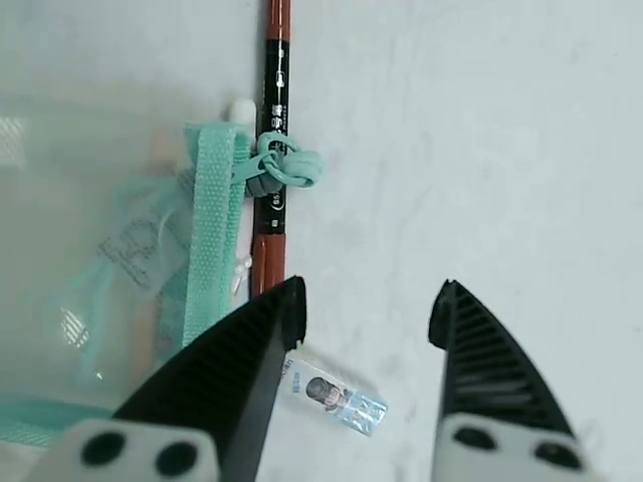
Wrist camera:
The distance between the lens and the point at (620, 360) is 21 cm.
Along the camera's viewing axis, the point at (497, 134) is 19 cm out.
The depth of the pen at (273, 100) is 18 cm.
